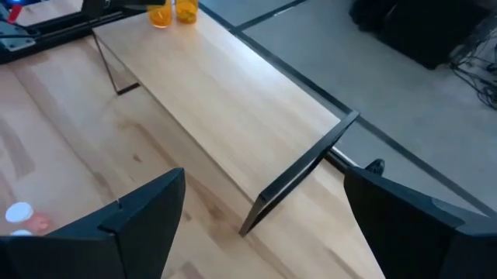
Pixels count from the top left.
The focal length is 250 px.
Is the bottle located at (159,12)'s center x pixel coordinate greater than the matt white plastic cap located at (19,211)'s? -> Yes.
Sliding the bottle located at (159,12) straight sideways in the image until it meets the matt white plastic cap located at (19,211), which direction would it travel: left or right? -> Left.
